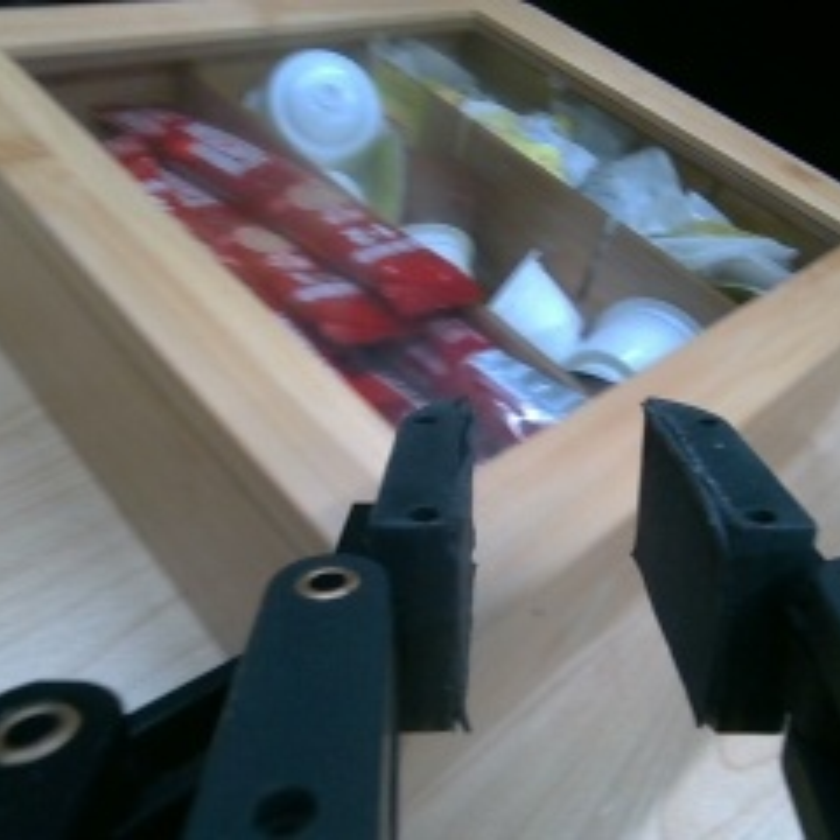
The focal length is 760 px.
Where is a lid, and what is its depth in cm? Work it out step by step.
Pixel: (320, 96)
Endpoints: (281, 61), (365, 145)
Apparent span = √((365 - 281)² + (145 - 61)²) = 119 px
Real span ≈ 3.9 cm
Distance = focal length × real span / apparent span = 760 × 3.9 / 119 = 24.9 cm
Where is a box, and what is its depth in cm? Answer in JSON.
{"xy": [232, 446], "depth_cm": 13.3}
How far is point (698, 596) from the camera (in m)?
0.081
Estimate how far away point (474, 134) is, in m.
0.269
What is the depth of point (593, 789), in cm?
19.2
